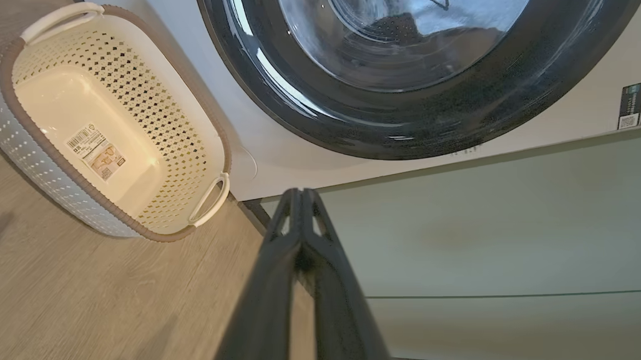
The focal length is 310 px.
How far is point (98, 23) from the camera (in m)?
0.395
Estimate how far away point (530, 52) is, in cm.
34.0
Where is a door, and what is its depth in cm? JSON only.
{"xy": [403, 130], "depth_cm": 43.0}
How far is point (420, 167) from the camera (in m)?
0.496
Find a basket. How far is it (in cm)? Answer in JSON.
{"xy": [166, 125], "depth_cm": 52.8}
